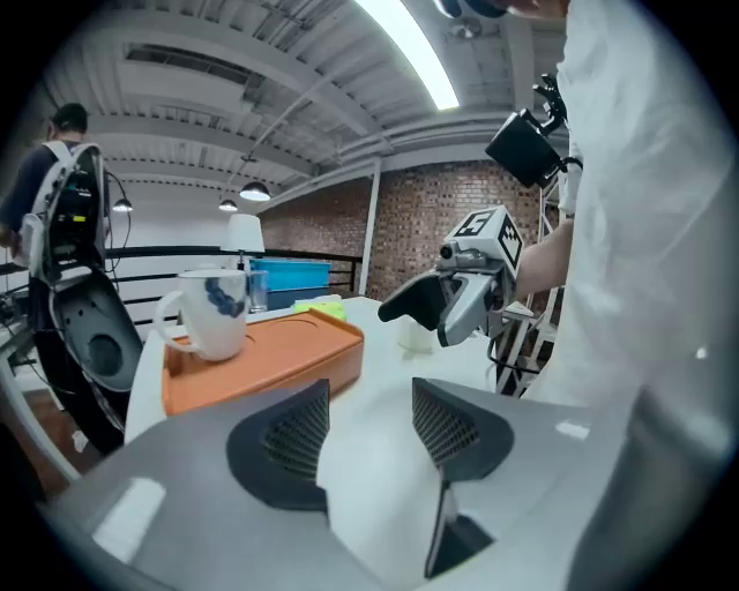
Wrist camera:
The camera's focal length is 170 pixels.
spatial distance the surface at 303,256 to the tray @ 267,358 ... 6.2 ft
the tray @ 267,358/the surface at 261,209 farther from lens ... The surface at 261,209
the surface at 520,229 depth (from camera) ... 5.0 ft
